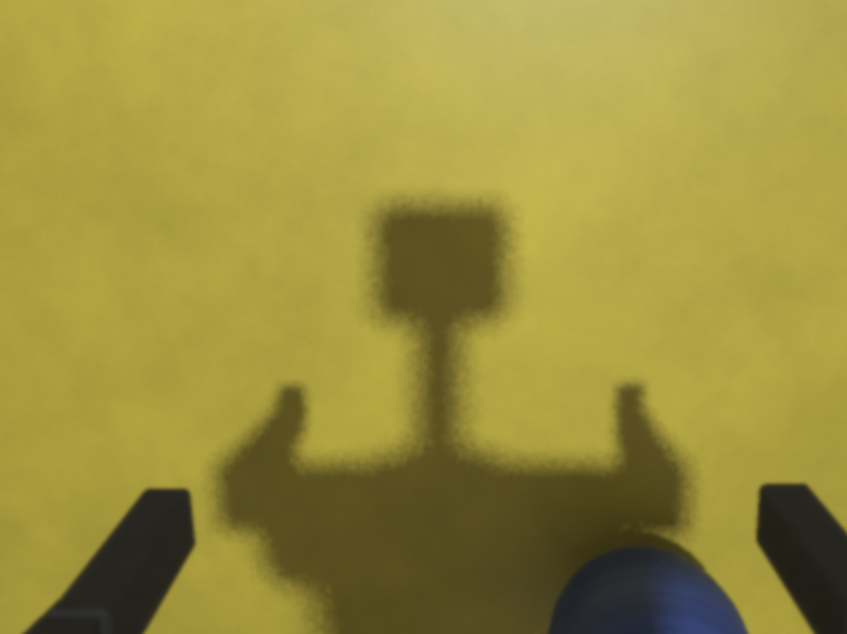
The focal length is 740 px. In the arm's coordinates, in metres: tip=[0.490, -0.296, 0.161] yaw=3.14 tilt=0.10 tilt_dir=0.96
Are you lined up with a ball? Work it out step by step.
Ball: pixel (646, 619)
Spot straight below the gripper: (488, 277)
Gap right in the picture ≈ 0.048 m
Gap up in the picture ≈ -0.092 m
Picture right, in the arm's axes = (cos(yaw), sin(yaw)) = (cos(3.14), sin(3.14)) = (-1.000, 0.002)
Picture up, in the arm's axes = (-sin(yaw), cos(yaw)) = (-0.002, -1.000)
Move = gap right × picture right + gap up × picture up = 0.048 × (-1.000, 0.002) + (-0.092) × (-0.002, -1.000) = (-0.048, 0.092) m
Target = tip + move = (0.490, -0.296) + (-0.048, 0.092) = (0.442, -0.204) m
Length of the move = √((-0.048)² + 0.092²) = 0.104 m
Lined up (within 0.02 m)? 0.104 ≥ 0.02, so no
